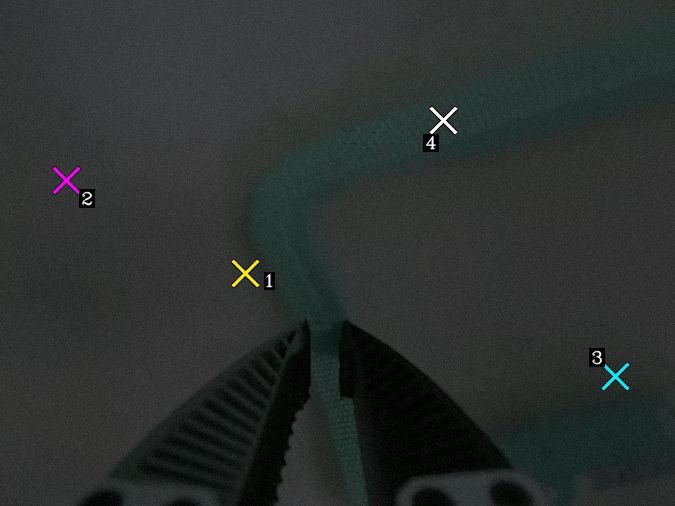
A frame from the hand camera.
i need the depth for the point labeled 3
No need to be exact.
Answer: About 15 cm
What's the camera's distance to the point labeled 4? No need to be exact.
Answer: About 12 cm
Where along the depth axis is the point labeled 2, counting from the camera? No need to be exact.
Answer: About 14 cm
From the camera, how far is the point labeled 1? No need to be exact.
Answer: About 15 cm
